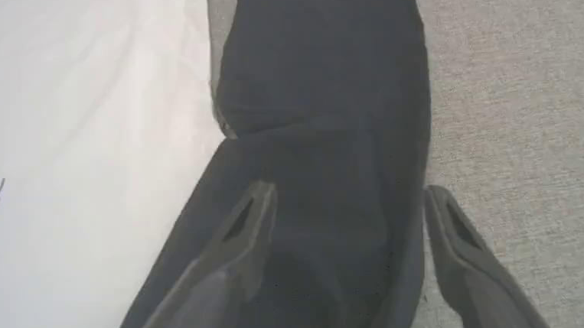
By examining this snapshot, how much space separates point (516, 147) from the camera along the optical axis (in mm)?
169

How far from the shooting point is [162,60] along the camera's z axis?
232 mm

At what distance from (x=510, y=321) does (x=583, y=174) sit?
13.5cm

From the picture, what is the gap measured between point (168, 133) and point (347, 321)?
5.22 inches

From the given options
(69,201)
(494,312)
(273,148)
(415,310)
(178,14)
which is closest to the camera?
(494,312)

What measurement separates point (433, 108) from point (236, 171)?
10.3 centimetres

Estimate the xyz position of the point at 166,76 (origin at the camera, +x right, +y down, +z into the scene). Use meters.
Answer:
(-0.072, -0.051, 0.225)

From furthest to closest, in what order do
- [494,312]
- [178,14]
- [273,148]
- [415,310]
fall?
[178,14] → [273,148] → [415,310] → [494,312]

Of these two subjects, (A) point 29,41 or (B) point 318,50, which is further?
(A) point 29,41

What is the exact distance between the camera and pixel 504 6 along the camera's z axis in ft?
0.668

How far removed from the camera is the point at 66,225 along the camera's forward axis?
201 millimetres

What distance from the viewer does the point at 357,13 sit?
221mm

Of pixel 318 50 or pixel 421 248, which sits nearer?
pixel 421 248

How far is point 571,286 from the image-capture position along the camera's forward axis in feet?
0.462

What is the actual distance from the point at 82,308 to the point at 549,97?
0.246 meters

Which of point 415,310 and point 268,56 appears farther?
point 268,56

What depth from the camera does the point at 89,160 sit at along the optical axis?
0.213 m

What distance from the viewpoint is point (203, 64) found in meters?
0.225

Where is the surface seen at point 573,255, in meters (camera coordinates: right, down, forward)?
(0.118, 0.039, 0.145)

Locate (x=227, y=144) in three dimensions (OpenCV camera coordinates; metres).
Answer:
(-0.031, -0.010, 0.191)

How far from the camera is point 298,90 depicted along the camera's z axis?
20.2cm

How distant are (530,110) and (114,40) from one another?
0.820 ft
